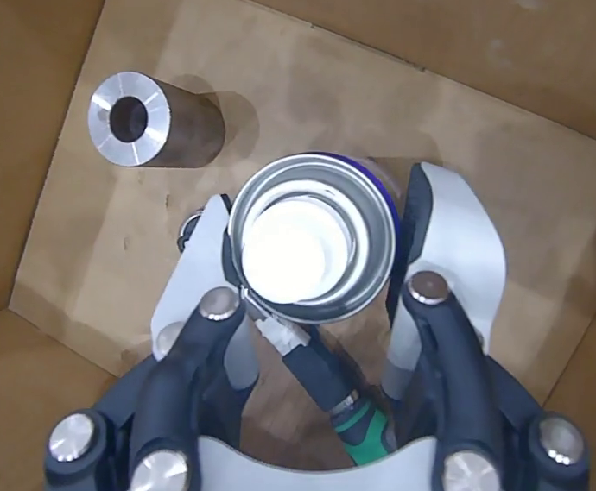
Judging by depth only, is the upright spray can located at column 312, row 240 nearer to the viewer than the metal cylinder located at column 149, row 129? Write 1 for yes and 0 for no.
1
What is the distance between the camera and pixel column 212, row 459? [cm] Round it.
7 cm
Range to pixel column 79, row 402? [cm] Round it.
24 cm
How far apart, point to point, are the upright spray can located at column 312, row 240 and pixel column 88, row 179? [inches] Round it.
8 in
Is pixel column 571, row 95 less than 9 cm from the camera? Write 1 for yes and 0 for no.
0
